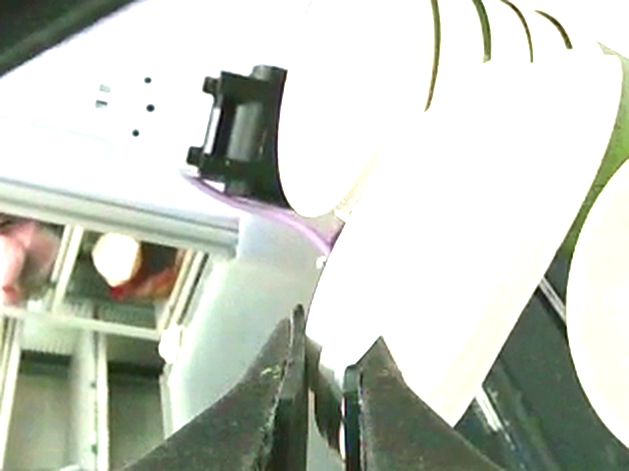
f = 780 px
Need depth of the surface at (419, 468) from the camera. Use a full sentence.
The distance from the camera to the surface at (419, 468) is 7.6 centimetres.

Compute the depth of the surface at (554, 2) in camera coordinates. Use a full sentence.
Looking through the camera, the surface at (554, 2) is about 44.6 centimetres away.

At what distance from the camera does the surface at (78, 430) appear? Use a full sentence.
The surface at (78, 430) is at a depth of 272.5 centimetres.

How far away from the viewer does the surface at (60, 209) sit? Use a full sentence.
The estimated depth of the surface at (60, 209) from the camera is 87.9 centimetres.

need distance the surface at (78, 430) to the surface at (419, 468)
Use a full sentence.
The Euclidean distance from the surface at (78, 430) to the surface at (419, 468) measures 284.5 centimetres.

